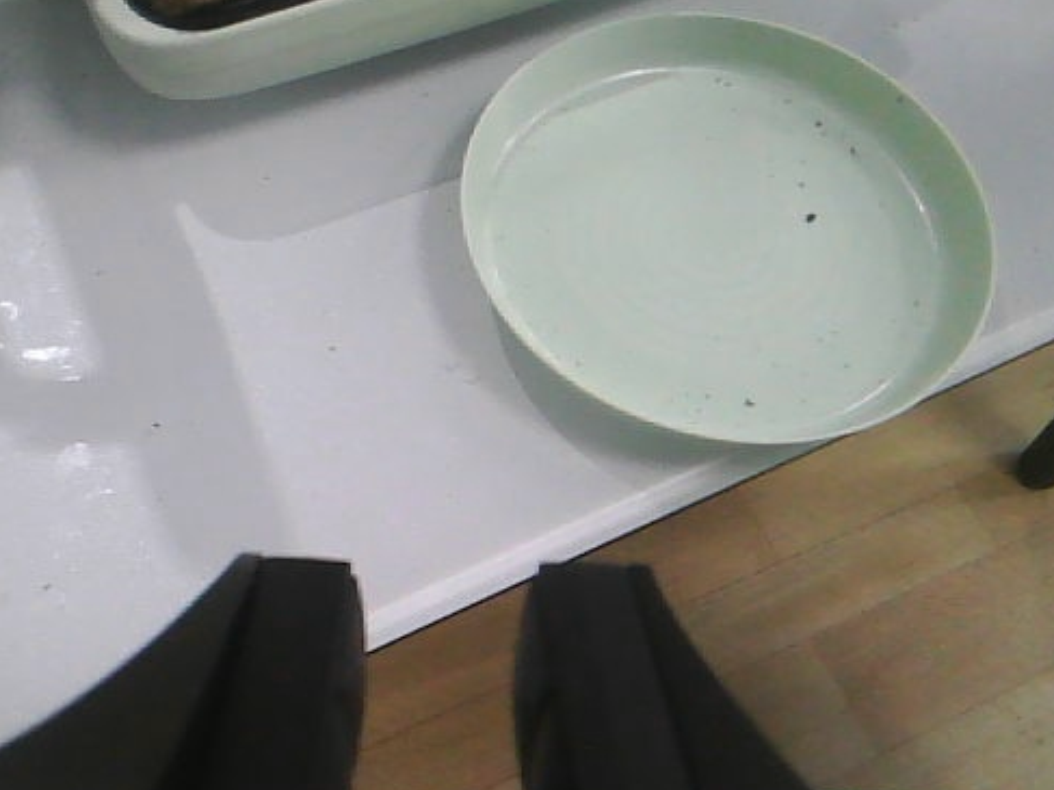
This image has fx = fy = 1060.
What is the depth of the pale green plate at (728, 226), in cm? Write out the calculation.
True span ~ 18.2 cm
Edge pixels: (464, 176), (993, 282)
Span in the image = sqrt((993 - 464)**2 + (282 - 176)**2) = 540 px
Depth = focal length * true span / span in the image = 1060 * 18.2 / 540 = 35.7 cm
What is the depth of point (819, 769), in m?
1.047
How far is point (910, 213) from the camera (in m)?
0.385
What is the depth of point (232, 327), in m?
0.361
